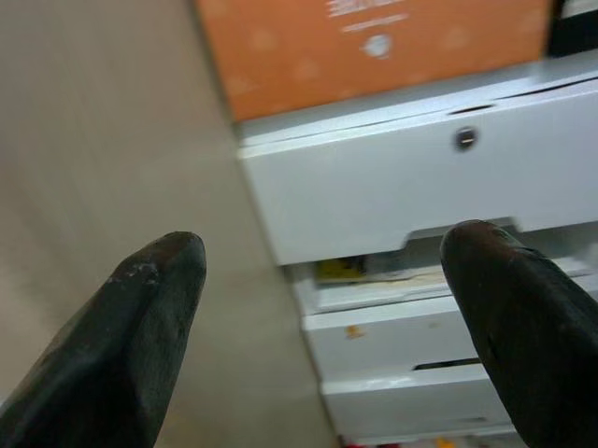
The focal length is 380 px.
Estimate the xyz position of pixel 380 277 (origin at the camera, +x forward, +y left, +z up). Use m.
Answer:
(0.533, -0.112, -0.074)

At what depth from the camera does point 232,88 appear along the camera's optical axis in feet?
1.102

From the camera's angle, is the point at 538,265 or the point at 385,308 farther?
the point at 385,308

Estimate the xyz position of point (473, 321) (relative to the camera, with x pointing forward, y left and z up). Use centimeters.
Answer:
(8.6, -3.9, -2.2)

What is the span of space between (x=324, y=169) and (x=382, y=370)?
1.212 feet

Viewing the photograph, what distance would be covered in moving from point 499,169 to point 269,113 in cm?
22.6

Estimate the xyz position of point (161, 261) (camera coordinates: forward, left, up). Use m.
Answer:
(0.075, 0.027, -0.007)

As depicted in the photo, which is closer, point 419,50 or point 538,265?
point 538,265

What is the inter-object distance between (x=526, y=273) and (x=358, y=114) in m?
0.309

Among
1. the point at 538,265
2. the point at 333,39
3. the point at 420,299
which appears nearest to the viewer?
the point at 538,265

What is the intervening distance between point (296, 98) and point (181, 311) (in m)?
0.292

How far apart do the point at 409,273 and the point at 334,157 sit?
9.37 inches

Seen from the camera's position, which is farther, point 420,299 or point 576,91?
point 420,299

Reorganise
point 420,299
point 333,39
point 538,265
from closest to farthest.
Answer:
point 538,265 → point 333,39 → point 420,299

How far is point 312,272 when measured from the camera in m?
0.522

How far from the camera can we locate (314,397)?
0.573 metres

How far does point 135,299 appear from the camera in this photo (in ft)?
0.209

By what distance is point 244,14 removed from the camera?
0.302 metres

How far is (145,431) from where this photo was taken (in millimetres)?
66

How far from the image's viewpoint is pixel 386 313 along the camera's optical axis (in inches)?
20.78

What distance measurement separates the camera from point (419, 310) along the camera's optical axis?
0.519m

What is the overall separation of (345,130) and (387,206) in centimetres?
9.2

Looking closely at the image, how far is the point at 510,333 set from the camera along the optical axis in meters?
0.071
